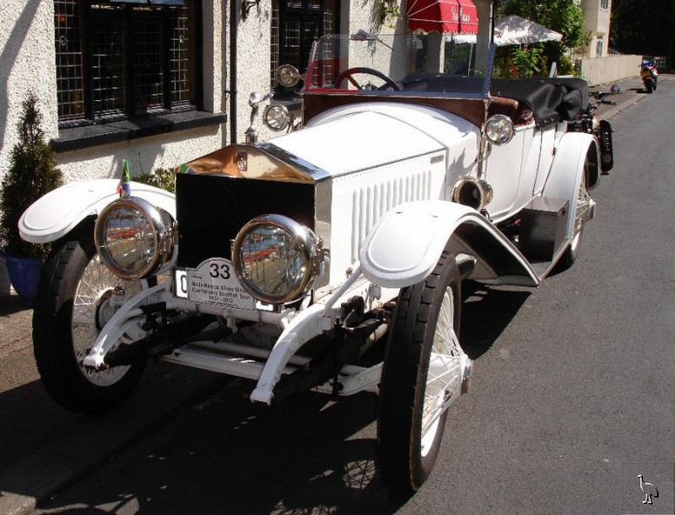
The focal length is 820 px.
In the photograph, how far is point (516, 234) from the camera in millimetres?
6035

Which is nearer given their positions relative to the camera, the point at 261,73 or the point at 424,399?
the point at 424,399

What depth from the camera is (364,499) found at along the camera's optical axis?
11.1 ft

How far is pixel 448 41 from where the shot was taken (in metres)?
5.55

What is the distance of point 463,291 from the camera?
613cm

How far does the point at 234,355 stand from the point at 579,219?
363cm

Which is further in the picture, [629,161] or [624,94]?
[624,94]

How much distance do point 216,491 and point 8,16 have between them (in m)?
3.81

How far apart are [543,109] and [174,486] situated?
390 centimetres

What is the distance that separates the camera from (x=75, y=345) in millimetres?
3910

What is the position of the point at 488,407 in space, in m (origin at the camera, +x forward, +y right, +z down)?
(4.28, 0.79, 0.78)

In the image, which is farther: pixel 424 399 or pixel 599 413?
pixel 599 413

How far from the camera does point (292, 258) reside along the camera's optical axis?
3.27 meters

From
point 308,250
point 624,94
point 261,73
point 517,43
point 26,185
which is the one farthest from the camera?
point 624,94

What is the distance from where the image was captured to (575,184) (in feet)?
19.8

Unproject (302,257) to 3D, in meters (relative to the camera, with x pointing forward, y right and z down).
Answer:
(3.24, -0.14, 0.00)

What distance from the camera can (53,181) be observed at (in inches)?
222

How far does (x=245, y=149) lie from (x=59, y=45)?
11.7 feet

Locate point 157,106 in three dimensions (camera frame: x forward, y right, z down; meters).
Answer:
(7.73, -1.70, -1.42)

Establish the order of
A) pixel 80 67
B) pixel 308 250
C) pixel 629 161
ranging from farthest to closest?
1. pixel 629 161
2. pixel 80 67
3. pixel 308 250

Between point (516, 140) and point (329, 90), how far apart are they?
1318 mm

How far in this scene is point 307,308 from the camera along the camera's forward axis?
348cm

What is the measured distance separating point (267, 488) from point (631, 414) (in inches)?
76.2
